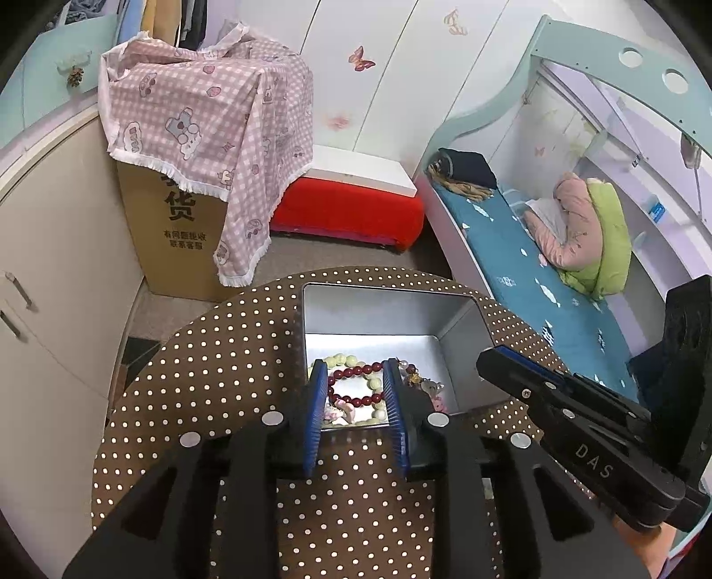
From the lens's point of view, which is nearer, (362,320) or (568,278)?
(362,320)

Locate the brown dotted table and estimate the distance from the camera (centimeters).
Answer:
(223, 378), 18.4 centimeters

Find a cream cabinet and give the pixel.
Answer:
[53, 267]

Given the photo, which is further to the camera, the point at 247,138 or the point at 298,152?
the point at 298,152

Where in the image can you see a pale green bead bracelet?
(340,359)

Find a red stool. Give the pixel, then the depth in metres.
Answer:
(348, 214), 1.214 metres

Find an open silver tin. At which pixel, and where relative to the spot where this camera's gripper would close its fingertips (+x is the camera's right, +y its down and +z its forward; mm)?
(391,312), offset (27, -24, 86)

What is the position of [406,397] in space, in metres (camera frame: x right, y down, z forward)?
(0.018, 0.035, 0.094)

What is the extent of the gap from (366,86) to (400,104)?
0.202 m

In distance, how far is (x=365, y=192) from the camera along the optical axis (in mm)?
1145

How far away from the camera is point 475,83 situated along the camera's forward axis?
39.35 inches

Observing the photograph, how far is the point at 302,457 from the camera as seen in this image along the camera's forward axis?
2.53 inches

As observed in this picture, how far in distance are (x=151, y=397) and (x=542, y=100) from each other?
1953 millimetres

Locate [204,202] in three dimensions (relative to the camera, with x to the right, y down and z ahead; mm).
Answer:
(-429, -269, 656)

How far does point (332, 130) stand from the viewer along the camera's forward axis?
3.960 ft

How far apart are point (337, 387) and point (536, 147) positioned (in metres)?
1.890

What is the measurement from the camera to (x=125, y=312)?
0.730 metres

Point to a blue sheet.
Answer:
[511, 258]

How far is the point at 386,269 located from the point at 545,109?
1.726 meters

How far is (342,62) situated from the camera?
91.7 cm

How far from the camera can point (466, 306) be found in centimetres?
22.3

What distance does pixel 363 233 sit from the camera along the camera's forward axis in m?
1.322

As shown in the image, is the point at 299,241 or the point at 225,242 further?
the point at 299,241
